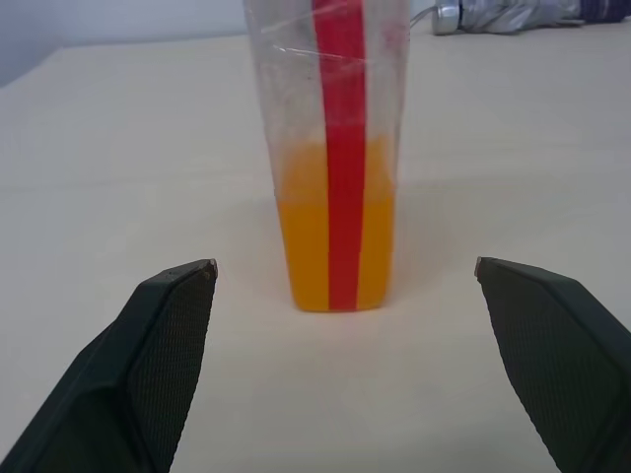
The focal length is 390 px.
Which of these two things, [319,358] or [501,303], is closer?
[501,303]

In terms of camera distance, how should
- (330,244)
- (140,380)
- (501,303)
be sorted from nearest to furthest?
(140,380) → (501,303) → (330,244)

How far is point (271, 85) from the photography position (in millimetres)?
113

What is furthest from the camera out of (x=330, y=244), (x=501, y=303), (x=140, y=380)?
(x=330, y=244)

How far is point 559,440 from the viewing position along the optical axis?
2.75 inches

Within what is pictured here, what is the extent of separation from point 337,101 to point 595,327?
3.28 inches

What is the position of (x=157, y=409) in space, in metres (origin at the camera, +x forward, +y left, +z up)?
(0.066, 0.027, -0.029)

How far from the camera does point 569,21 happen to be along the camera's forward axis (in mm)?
468

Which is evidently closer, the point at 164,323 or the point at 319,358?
the point at 164,323

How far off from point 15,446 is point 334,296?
0.379 ft

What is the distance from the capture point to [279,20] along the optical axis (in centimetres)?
10.3

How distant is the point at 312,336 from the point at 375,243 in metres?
0.05

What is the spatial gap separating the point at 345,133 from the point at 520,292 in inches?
2.57

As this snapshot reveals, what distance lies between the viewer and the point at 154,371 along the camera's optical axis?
6.5 centimetres

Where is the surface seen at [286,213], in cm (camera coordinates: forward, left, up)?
(13.6, 1.0, 0.8)

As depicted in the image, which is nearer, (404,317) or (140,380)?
(140,380)

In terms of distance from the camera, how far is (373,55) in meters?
0.11

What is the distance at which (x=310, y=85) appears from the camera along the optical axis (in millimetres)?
111

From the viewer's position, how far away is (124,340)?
6.3 cm

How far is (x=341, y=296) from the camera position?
0.16 metres

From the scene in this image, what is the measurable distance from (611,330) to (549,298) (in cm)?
1.2

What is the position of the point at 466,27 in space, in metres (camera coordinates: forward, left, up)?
(0.479, -0.187, 0.262)
